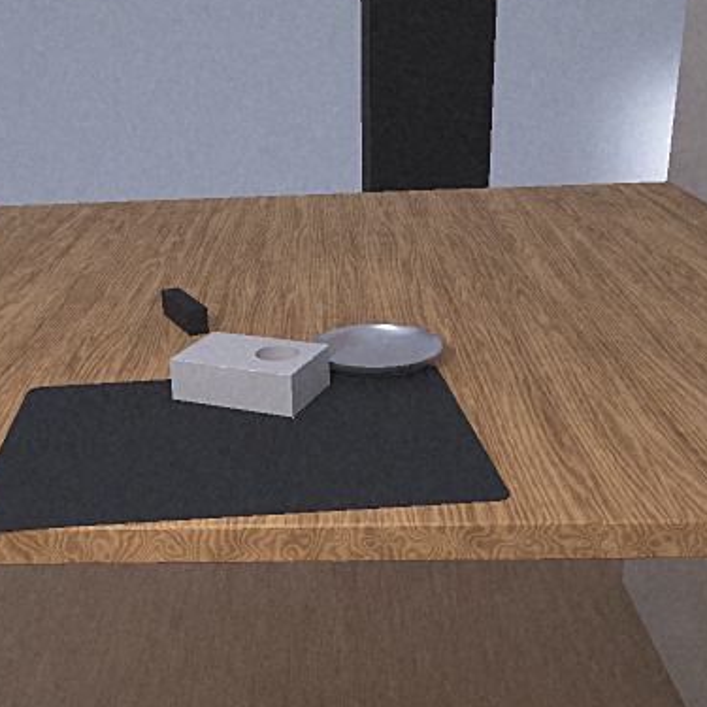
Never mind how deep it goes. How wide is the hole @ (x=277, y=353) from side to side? ~3.9cm
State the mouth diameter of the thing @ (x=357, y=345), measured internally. ~11.8cm
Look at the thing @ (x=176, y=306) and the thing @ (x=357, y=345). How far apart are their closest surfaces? ~13.6cm
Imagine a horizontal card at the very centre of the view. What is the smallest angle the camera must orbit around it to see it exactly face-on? ~70°
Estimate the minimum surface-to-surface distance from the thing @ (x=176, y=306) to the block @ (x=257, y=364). ~10.5cm
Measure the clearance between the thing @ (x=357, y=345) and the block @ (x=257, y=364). ~0.6cm
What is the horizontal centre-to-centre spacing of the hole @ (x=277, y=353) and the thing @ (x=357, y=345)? ~11.2cm
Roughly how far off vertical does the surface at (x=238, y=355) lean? ~90°
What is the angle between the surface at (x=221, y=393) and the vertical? ~0°
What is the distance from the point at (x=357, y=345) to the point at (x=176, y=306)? ~20.8cm
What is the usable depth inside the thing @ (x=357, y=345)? ~1.5cm
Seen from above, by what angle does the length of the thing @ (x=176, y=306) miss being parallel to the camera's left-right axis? ~62°
